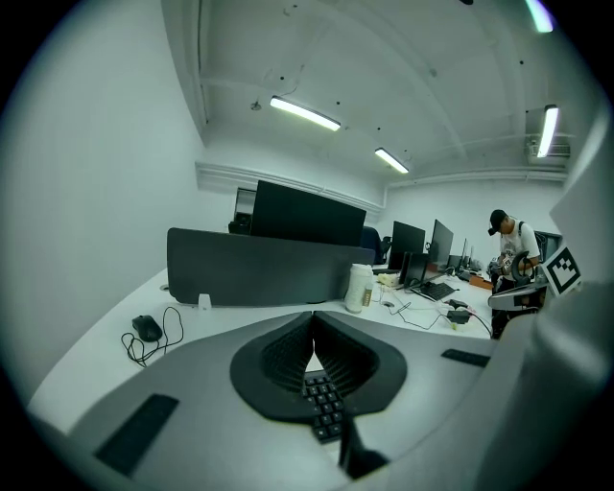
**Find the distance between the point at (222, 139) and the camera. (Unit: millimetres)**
~2511 millimetres

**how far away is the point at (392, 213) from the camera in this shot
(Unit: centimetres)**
~428.8 centimetres

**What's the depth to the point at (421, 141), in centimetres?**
~253.1 centimetres

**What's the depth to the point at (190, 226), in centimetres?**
~237.7 centimetres

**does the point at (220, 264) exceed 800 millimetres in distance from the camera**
No

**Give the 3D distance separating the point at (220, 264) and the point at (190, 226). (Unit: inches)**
~113.6 inches

